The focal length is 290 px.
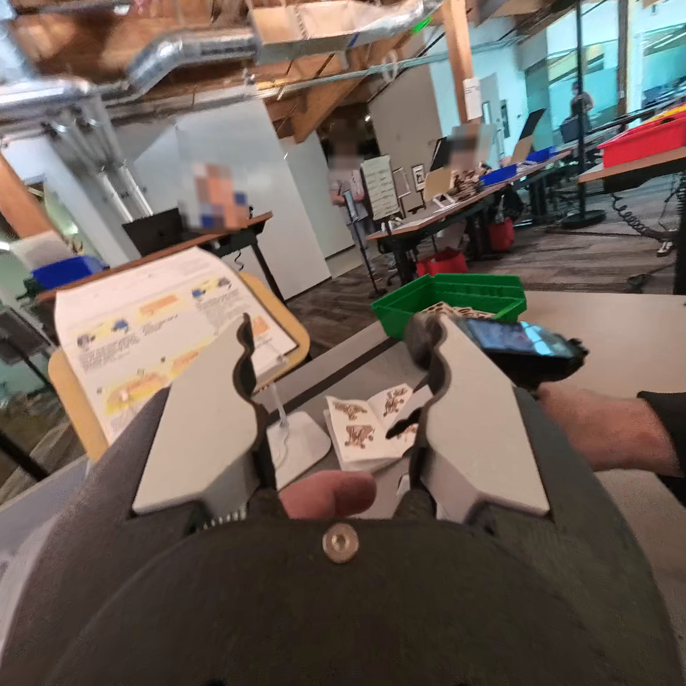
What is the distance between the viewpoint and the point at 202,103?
12.172ft

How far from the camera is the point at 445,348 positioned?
104mm

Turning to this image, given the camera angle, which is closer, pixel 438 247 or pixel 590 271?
pixel 590 271

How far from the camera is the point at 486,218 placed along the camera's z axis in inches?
124.52

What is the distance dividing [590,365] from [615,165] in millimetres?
1446

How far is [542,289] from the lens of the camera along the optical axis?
2157 mm

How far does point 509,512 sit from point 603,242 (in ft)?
11.176

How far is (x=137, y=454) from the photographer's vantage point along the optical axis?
0.068 metres

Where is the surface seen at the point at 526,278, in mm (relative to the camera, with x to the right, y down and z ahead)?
(1542, -538, 2414)

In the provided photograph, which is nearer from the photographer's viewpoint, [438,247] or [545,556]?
[545,556]

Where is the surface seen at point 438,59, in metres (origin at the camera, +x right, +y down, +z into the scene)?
(1.643, -4.857, 4.930)

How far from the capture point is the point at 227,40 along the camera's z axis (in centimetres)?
260.9

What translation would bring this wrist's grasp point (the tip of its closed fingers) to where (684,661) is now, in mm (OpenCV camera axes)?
(228, 229, 41)

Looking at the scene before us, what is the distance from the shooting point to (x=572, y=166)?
3445 millimetres

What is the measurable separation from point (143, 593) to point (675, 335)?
67.2cm

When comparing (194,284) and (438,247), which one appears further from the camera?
(438,247)

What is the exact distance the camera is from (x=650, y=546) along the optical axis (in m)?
0.249

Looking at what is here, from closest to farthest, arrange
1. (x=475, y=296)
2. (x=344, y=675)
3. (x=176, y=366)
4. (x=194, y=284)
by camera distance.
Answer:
(x=344, y=675) → (x=176, y=366) → (x=194, y=284) → (x=475, y=296)

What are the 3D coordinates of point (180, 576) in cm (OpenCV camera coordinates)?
(-2.6, 3.7, 4.5)

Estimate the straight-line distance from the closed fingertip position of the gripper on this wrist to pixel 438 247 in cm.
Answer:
387.7

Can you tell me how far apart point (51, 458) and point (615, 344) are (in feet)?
12.817

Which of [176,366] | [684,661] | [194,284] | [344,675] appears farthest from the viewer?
[194,284]

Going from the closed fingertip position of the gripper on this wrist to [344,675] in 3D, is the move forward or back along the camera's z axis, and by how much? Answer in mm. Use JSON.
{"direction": "back", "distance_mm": 115}

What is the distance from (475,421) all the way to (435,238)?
158.27 inches

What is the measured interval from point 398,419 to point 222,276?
428 mm

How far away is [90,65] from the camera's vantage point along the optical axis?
112.44 inches

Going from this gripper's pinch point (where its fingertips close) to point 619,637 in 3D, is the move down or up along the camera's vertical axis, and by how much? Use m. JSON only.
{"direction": "down", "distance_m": 0.059}
